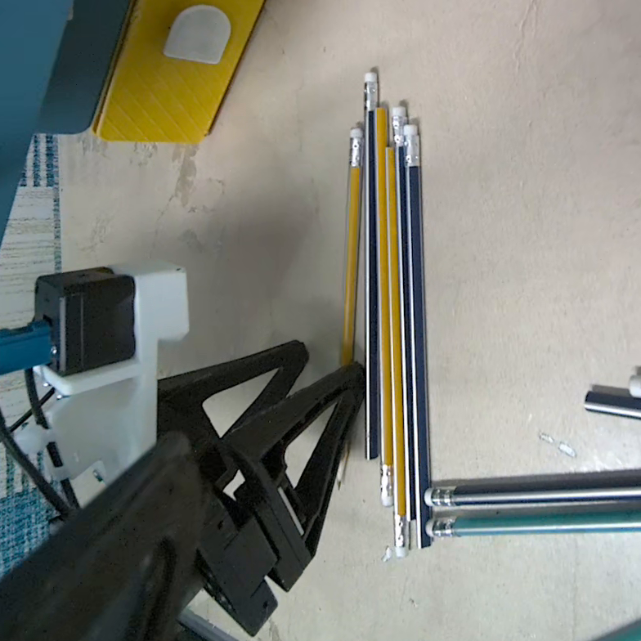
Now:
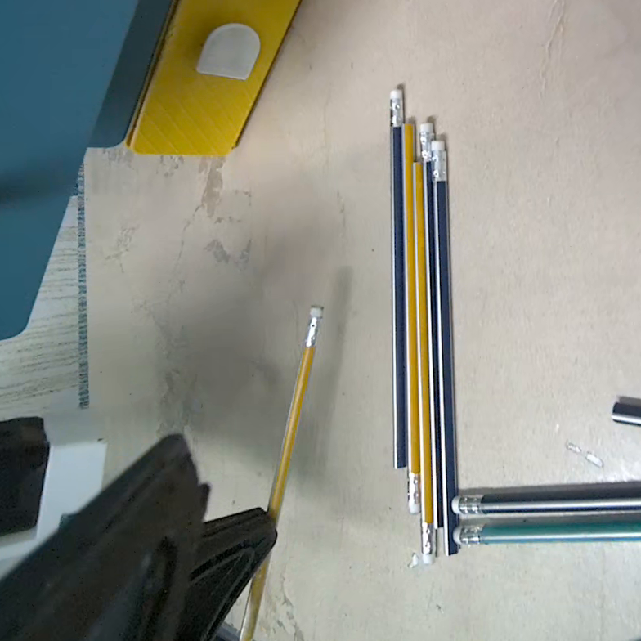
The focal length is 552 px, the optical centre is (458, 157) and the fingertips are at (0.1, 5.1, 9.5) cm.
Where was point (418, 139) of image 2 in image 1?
[390, 123]
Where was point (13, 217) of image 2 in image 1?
out of view
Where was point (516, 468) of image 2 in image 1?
[489, 459]
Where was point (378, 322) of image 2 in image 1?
[352, 312]
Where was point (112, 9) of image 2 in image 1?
out of view
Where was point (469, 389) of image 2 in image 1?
[442, 379]
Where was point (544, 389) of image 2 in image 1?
[517, 378]
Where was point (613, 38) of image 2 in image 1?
[587, 15]
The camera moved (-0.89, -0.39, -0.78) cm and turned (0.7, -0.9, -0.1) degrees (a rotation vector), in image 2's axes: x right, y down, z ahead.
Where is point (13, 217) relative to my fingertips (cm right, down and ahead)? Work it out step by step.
Match in image 1: out of view, so can't triangulate
Depth by eye ≈ 21.1 cm
Right of the camera ≈ -17.0 cm
Down from the camera ≈ 2.1 cm
From the fingertips = (right, down, depth) − fingertips = (-17.0, 2.1, 21.1) − (0.1, 5.1, 9.5) = (-17.1, -3.0, 11.6) cm
If I closed now, would that point be between the fingertips? no
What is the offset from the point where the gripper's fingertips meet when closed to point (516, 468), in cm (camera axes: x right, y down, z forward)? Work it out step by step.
Match in image 1: (489, 459)
Lens distortion: small
With the camera's turn undone = (489, 459) rotated by (-0.7, 0.9, 0.1) degrees = (497, 468)
Disparity in x = 497 − 516 = -19 px
Pixels from centre = 497 − 458 = 39 px
Depth = (focal length × move right − pixels from centre × move ahead) / disparity = (552 × (-0.89) − 39 × (-0.78)) / (-19) = (-491.28 − (-30.42)) / (-19) = -460.86 / (-19) = 24.3 cm
Right of the camera ≈ 2.6 cm
Down from the camera ≈ 12.8 cm
From the fingertips = (right, down, depth) − fingertips = (2.6, 12.8, 24.3) − (0.1, 5.1, 9.5) = (2.5, 7.7, 14.8) cm
If I closed now, would that point be between the fingertips? no
